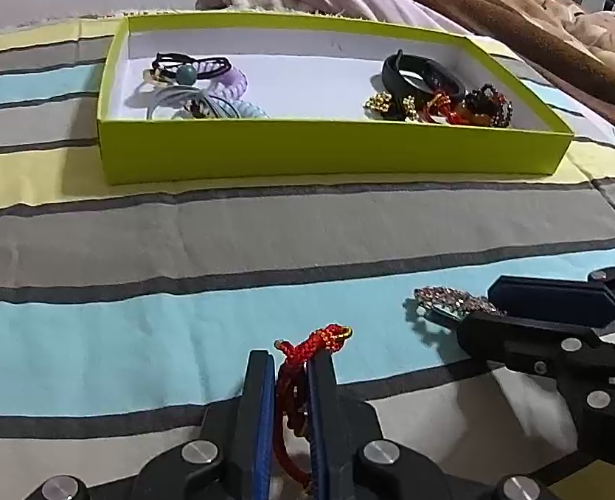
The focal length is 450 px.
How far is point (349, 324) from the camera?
0.552ft

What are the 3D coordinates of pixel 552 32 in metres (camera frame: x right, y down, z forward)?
(0.473, -0.414, 0.702)

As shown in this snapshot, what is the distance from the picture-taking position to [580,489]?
13.1cm

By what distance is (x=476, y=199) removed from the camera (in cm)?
23.7

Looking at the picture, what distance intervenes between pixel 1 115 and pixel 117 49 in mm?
85

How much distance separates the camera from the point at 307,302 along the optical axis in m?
0.172

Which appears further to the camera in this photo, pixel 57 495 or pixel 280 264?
pixel 280 264

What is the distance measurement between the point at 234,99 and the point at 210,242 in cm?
10.3

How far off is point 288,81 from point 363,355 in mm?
202

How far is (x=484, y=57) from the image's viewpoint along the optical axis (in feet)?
1.077

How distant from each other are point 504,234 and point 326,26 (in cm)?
20.9

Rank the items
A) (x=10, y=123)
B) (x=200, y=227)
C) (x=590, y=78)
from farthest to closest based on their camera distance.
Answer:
(x=590, y=78) > (x=10, y=123) > (x=200, y=227)

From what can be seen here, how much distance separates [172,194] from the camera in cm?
19.9

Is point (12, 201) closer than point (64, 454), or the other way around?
point (64, 454)

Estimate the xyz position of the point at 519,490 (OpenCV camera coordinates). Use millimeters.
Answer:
(38, 43, 67)

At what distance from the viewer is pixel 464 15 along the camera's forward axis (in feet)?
1.998

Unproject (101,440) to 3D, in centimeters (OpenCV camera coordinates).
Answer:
(-6.3, 5.9, 12.0)

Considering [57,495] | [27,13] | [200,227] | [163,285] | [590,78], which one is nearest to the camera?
[57,495]

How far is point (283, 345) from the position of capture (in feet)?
0.466

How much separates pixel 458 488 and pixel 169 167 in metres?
0.175

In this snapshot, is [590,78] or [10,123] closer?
[10,123]

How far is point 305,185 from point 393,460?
15.9 centimetres

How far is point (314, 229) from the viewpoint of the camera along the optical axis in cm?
19.9
